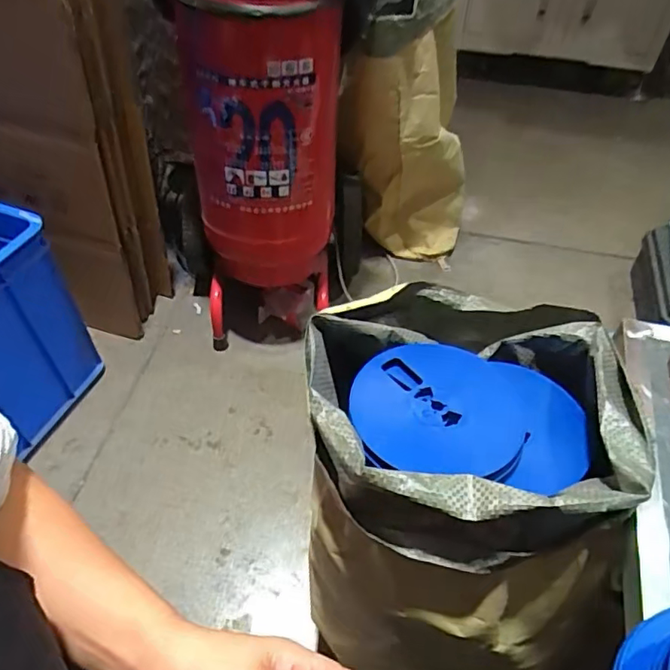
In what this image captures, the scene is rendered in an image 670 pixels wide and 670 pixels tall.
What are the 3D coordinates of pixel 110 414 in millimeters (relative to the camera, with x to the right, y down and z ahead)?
(-416, 152, 1040)

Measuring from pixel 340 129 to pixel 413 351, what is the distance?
2.247ft

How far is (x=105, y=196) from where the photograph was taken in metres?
1.019

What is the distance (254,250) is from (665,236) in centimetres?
86.1

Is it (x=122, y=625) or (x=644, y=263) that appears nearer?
(x=122, y=625)

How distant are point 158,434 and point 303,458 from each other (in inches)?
10.45

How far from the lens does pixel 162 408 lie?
3.443 ft

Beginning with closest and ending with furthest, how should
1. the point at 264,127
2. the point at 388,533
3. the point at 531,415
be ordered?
the point at 388,533, the point at 531,415, the point at 264,127

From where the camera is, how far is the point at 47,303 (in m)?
0.947

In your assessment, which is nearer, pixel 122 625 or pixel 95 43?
pixel 122 625

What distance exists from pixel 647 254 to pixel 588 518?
0.953m

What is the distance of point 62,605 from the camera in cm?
33.3

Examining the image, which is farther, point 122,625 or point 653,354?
point 653,354

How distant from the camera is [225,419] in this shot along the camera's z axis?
1048 millimetres

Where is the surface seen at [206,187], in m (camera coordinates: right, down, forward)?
(-0.219, -0.249, 0.984)

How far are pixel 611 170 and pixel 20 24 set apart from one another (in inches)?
58.69

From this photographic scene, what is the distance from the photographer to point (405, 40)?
104.2 cm

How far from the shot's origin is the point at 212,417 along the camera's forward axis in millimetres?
1044

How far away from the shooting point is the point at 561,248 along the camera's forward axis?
53.58 inches

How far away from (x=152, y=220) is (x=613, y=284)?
996mm

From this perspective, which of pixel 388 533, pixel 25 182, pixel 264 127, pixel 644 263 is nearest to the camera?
pixel 388 533

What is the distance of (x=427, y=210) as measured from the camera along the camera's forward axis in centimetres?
132.9

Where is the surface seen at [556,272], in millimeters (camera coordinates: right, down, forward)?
(522, -141, 1296)
